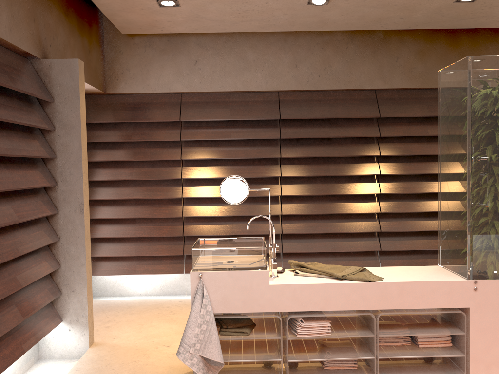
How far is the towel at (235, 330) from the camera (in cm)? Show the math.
Edge pixels: (219, 332), (253, 328)
Real size: about 20.0 cm
Size in the image = sqrt((253 - 219)^2 + (332 - 328)^2) = 34 px
Focal length: about 430 px
Distance from the camera = focal length * real size / size in the image = 430 * 20.0 / 34 = 252.9 cm
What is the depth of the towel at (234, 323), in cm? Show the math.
Edge pixels: (216, 323), (253, 322)
Real size: about 21.4 cm
Size in the image = sqrt((253 - 216)^2 + (323 - 322)^2) = 37 px
Distance from the camera = focal length * real size / size in the image = 430 * 21.4 / 37 = 248.7 cm
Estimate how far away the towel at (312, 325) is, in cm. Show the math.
Edge pixels: (289, 327), (331, 326)
Real size: about 23.8 cm
Size in the image = sqrt((331 - 289)^2 + (327 - 326)^2) = 42 px
Distance from the camera = focal length * real size / size in the image = 430 * 23.8 / 42 = 243.7 cm
